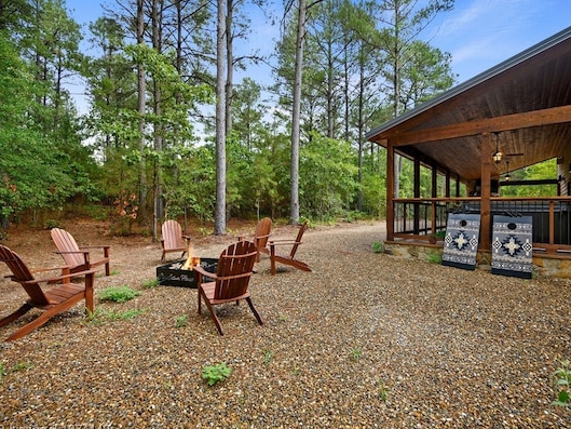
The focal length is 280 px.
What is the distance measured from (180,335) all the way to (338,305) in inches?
68.8

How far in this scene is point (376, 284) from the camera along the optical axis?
4.12 metres

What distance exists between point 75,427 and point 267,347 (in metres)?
1.31

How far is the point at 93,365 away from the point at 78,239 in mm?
8281

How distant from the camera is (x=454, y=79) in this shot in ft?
49.2

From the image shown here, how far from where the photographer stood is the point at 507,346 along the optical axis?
243 centimetres

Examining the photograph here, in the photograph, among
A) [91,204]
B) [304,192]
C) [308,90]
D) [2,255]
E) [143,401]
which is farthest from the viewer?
[308,90]

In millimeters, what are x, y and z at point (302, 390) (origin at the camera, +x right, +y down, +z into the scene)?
(116, 1169, 1900)

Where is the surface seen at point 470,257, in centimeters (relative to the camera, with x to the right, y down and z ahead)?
(320, 75, 491)

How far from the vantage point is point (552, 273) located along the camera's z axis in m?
4.28

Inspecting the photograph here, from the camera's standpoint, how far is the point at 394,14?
516 inches

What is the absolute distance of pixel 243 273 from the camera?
2916 mm

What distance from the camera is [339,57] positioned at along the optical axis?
53.9 ft

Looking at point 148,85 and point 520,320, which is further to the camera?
point 148,85

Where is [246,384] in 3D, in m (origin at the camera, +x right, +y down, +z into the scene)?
(-0.26, 1.15, 1.95)

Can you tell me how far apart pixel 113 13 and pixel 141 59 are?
5574mm

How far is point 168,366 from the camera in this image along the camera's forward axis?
7.00 feet

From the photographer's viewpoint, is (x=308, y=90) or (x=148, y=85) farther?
(x=308, y=90)

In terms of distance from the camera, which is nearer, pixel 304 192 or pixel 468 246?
pixel 468 246

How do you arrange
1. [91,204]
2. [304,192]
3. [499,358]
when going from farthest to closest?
1. [304,192]
2. [91,204]
3. [499,358]

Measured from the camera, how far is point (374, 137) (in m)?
6.27

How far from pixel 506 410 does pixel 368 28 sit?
617 inches

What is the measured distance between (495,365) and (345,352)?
1122mm
